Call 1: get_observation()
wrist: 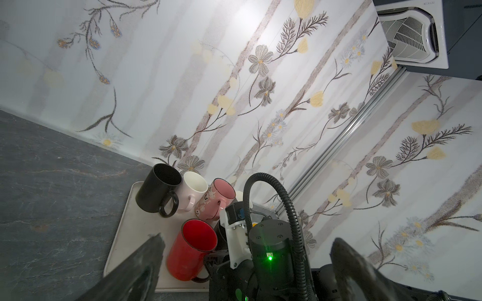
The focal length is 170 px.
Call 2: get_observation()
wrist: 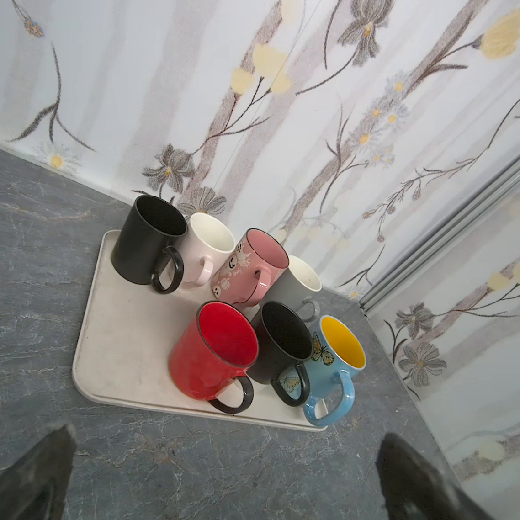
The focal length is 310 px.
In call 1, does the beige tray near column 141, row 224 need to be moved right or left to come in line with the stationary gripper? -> right
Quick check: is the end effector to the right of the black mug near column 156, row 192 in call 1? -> yes
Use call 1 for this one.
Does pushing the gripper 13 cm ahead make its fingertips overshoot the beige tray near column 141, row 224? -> no
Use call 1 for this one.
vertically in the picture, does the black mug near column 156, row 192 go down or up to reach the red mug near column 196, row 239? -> down
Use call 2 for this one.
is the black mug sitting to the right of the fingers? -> no
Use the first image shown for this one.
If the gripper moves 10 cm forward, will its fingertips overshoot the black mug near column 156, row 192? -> no
